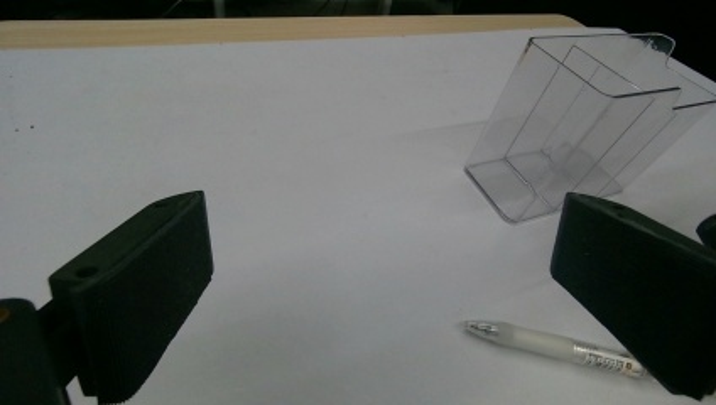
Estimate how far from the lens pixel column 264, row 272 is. 19.5 cm.
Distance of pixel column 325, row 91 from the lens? 32.0 cm.
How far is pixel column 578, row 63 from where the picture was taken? 23.0 cm.
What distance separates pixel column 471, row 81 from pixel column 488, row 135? 14.6 cm.
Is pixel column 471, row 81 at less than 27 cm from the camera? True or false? False.
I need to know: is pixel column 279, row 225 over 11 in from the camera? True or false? False.
